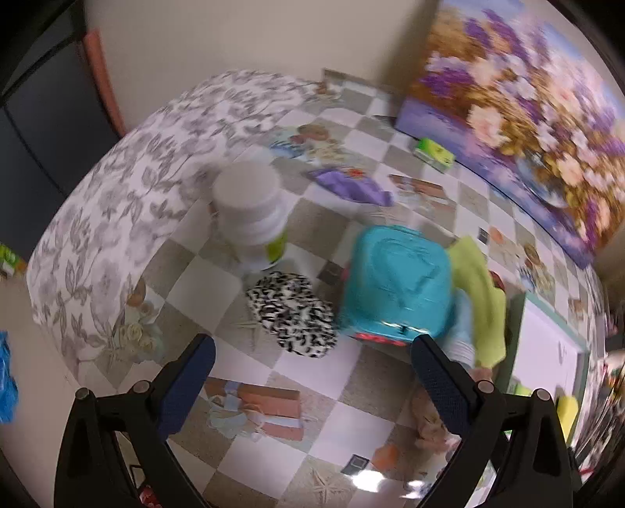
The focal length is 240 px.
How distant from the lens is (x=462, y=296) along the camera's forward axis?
154 millimetres

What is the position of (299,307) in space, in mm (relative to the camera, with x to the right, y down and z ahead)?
(-9, 31, 192)

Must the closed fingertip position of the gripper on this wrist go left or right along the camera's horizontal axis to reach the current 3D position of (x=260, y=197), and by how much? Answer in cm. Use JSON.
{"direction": "left", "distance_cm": 3.5}

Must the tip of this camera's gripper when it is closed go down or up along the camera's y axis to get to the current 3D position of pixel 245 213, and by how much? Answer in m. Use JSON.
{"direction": "up", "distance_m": 0.073}

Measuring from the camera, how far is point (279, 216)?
18.8 cm

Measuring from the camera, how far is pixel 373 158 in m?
0.328

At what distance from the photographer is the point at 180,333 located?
212 mm

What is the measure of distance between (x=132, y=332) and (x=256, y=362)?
5.83 inches

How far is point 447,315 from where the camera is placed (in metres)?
0.153

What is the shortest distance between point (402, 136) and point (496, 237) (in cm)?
23.8

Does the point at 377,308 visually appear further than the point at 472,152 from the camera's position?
No

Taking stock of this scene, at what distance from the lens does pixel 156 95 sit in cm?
65.0

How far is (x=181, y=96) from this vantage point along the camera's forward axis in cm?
39.6

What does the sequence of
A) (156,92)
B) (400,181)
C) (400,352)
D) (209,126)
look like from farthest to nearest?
(156,92) → (209,126) → (400,181) → (400,352)

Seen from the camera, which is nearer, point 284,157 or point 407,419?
point 407,419

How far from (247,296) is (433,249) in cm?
16.3

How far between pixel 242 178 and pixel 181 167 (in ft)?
0.708

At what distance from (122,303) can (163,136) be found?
1.024 feet

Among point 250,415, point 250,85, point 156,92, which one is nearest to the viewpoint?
point 250,415

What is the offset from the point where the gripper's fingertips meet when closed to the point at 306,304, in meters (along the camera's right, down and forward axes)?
(-0.003, -0.006, 0.063)

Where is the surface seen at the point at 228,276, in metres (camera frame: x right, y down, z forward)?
(-0.087, 0.008, 0.240)

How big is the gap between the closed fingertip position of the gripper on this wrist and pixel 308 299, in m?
0.068

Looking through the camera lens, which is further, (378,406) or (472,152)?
(472,152)

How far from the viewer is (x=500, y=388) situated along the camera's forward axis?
0.191 meters

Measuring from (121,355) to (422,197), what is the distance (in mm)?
436

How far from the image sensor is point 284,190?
0.952 feet

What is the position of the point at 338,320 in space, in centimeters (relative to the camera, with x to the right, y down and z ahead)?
(2.3, 4.5, 20.6)
